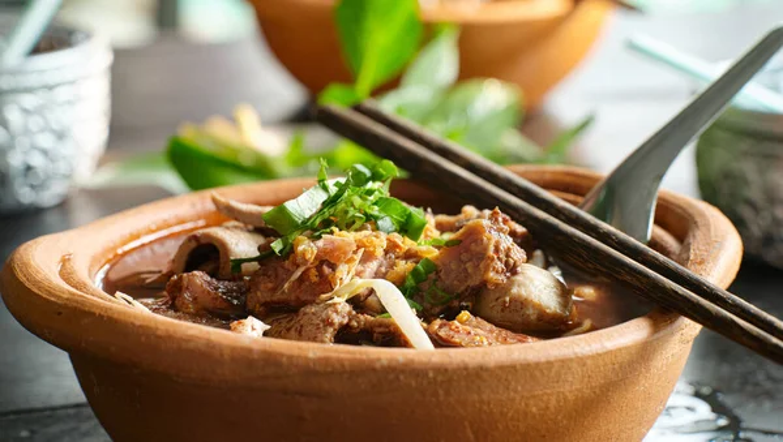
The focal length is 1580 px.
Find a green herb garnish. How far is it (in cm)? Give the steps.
Pixel: (345, 206)
Edge pixels: (264, 219), (420, 209)
Size in the image = sqrt((420 - 264)^2 + (219 - 209)^2) = 156 px
Real size: about 4.0 cm
Distance = focal length * real size / size in the image = 1580 * 4.0 / 156 = 40.5 cm
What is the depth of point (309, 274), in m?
0.39
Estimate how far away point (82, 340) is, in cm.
35.3
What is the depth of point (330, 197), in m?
0.40
